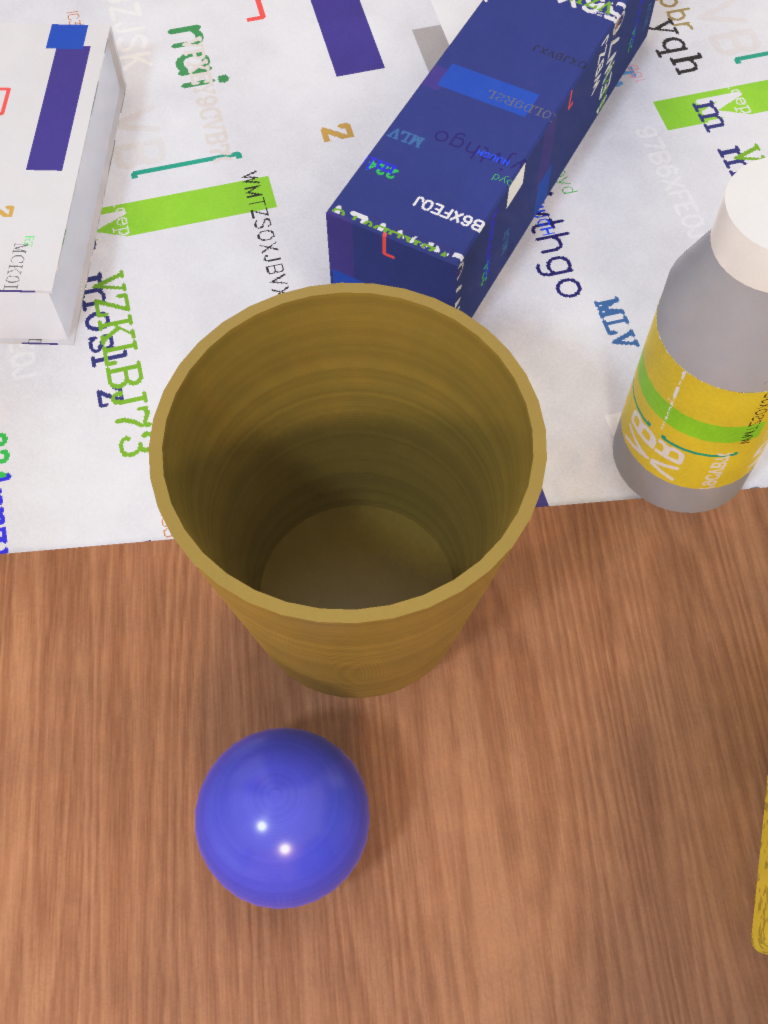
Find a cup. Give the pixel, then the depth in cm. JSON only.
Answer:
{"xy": [349, 476], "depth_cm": 32.3}

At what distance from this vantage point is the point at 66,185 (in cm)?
36.5

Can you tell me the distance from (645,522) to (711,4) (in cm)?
24.1

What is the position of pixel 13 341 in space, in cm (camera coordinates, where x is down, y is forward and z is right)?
(-5.6, 36.8, -12.3)

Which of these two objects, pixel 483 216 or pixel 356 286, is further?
pixel 483 216

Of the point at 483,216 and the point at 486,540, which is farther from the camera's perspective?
the point at 483,216

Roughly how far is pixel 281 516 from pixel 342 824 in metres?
0.098

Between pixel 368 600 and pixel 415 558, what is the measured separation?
0.063ft

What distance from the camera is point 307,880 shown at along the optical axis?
25.6 cm

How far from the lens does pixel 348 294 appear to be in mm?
267

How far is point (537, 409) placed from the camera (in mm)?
251

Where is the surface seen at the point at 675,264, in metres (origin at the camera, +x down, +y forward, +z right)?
(-0.063, 0.283, 0.074)

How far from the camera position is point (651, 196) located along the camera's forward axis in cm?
39.9

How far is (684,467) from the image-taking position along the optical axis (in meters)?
0.315

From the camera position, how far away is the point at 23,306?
0.354 meters

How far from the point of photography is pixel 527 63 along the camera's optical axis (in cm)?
36.8

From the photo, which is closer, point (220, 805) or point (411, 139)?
point (220, 805)

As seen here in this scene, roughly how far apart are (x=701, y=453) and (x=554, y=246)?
11.5 cm
